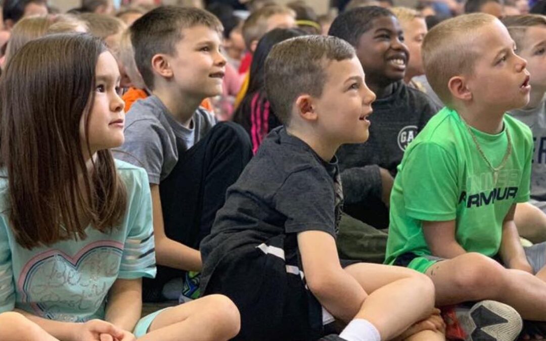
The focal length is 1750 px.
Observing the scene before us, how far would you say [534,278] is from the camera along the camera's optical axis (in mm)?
4202

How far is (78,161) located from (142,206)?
0.92 feet

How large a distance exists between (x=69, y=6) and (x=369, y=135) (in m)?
9.28

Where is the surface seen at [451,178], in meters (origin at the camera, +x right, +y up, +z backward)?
(0.44, -0.02, -4.30)

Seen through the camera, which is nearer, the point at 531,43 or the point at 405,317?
the point at 405,317

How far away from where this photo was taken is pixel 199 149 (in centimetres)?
455

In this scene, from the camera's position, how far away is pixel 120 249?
3738mm

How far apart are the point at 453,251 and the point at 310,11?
256 inches

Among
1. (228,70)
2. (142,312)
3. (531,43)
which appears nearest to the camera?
(142,312)

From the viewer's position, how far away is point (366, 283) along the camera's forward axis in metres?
3.94

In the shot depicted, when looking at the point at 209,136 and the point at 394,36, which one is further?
the point at 394,36

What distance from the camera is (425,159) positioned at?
433 centimetres

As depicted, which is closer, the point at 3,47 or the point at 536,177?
the point at 536,177

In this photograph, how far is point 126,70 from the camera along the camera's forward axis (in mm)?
5480

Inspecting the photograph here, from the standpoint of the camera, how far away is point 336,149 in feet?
13.4

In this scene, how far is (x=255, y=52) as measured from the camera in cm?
620

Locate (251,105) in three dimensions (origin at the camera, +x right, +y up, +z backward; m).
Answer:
(-0.07, 0.22, -5.80)

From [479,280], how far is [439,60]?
875 mm

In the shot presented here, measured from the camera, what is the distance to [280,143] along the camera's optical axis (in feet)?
13.0

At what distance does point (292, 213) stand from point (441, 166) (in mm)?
663

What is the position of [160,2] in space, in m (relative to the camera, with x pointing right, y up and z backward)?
(-0.88, 1.31, -13.54)

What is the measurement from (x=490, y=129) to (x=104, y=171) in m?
1.25

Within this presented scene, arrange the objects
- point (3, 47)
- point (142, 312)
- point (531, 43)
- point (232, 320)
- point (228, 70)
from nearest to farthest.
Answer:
1. point (232, 320)
2. point (142, 312)
3. point (531, 43)
4. point (3, 47)
5. point (228, 70)
